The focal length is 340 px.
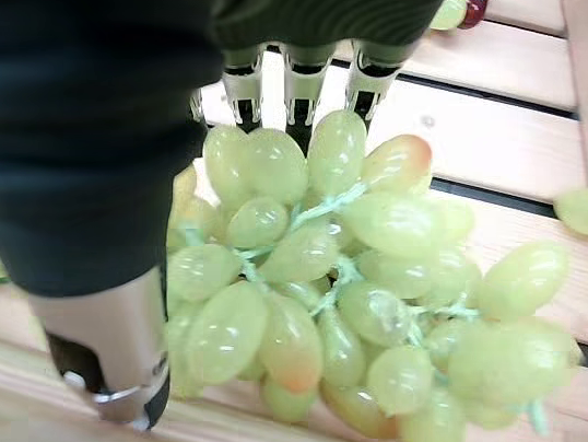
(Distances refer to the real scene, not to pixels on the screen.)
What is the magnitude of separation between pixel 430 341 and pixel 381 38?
0.101 m

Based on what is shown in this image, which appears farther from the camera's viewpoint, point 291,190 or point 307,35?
point 291,190

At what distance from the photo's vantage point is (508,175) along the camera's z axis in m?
0.210

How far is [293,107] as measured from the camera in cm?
14.2

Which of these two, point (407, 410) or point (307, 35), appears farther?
point (407, 410)

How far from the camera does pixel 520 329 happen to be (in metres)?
0.125

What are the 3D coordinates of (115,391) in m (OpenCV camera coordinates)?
(-0.040, 0.038, 0.072)

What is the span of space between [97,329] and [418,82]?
236 mm

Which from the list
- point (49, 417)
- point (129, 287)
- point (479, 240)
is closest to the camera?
point (129, 287)

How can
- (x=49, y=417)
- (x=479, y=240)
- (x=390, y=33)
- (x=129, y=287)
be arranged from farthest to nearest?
(x=479, y=240) → (x=49, y=417) → (x=390, y=33) → (x=129, y=287)

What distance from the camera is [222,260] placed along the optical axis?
0.119 m

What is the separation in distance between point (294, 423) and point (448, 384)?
61 mm

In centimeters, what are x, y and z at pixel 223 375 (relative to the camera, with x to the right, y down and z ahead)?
(-2.2, 4.8, 10.3)

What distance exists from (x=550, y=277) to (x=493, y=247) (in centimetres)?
6.0

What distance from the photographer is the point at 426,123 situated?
0.719 ft

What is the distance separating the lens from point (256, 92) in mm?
132

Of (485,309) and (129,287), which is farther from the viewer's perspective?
(485,309)

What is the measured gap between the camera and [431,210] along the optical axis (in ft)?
0.407

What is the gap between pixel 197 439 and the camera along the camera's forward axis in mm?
122

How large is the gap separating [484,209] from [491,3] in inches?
6.52

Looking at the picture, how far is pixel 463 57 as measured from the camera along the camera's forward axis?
0.806 feet

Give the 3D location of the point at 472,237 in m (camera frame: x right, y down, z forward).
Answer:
(0.091, 0.009, 0.190)

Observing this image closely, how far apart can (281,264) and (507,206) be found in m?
0.148
